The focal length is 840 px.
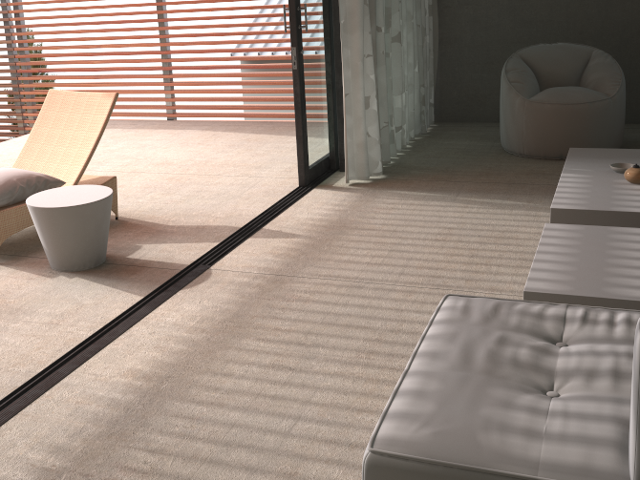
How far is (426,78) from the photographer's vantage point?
751cm

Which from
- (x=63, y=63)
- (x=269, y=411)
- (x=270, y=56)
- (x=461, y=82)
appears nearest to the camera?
(x=269, y=411)

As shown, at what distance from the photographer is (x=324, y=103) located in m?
6.32

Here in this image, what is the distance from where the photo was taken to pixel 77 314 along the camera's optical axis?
13.1 feet

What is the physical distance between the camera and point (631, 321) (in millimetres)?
2643

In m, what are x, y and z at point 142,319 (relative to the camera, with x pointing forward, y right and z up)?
(3.85, -0.81, -0.36)

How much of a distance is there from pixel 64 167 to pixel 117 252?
2.75 ft

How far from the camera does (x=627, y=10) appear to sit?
7.25 m

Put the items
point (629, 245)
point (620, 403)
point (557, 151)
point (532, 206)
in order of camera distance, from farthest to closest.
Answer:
point (557, 151) > point (532, 206) > point (629, 245) > point (620, 403)

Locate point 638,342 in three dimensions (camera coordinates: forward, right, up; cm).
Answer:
(180, 65, -21)

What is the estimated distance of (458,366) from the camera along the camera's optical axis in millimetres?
2424

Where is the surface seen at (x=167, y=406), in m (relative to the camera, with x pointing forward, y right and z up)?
(3.09, -0.56, -0.60)

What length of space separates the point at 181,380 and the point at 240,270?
121 centimetres

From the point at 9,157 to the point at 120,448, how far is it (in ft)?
18.0

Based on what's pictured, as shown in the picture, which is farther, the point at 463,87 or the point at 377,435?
the point at 463,87

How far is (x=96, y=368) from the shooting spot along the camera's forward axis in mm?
3391

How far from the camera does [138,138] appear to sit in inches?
322

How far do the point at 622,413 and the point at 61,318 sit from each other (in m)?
2.65

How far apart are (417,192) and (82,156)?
2.22 m

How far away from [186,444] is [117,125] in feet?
21.9

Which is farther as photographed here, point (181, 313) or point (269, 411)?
point (181, 313)

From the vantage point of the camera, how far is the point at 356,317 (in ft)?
12.4

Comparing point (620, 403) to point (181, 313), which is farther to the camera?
point (181, 313)
